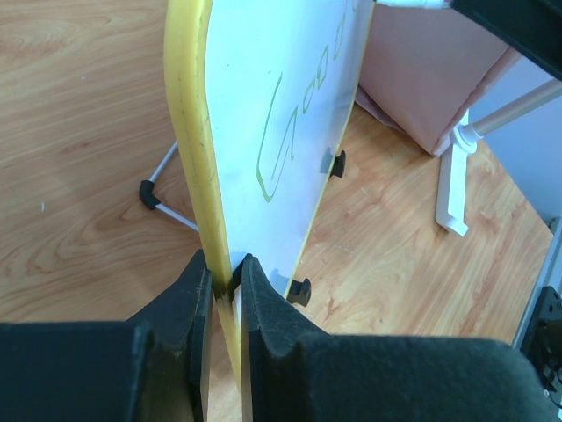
How far are the gripper fingertips from the board near (263, 56)?
A. 77 mm
B. 45 mm
C. 27 mm
Answer: A
